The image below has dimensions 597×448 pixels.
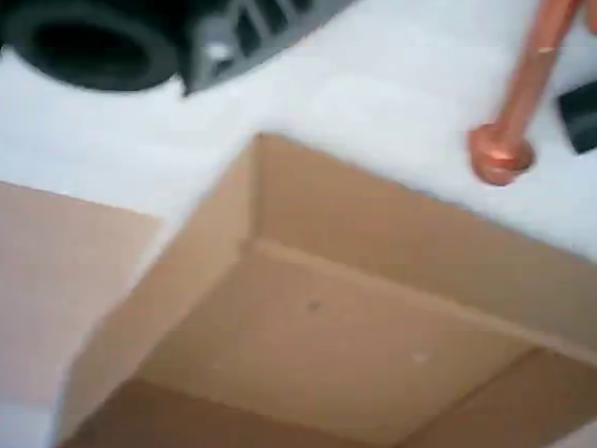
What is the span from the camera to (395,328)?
1.179 ft

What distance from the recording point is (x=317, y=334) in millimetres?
367

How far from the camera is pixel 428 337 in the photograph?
0.36 metres

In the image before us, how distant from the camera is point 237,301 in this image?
0.34 m

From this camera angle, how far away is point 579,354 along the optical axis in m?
0.26

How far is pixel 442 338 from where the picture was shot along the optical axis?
36.5 centimetres

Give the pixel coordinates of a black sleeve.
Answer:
(87, 38)

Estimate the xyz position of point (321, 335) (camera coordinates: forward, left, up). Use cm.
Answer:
(36.7, -1.8, -8.8)

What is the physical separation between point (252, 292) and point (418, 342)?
5.43 inches

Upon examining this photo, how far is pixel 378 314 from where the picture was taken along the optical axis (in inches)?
13.81

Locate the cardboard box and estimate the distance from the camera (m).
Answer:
(315,336), 0.368 m

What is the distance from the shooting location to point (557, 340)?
256mm

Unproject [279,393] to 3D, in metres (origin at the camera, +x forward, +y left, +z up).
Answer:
(0.408, 0.017, -0.147)
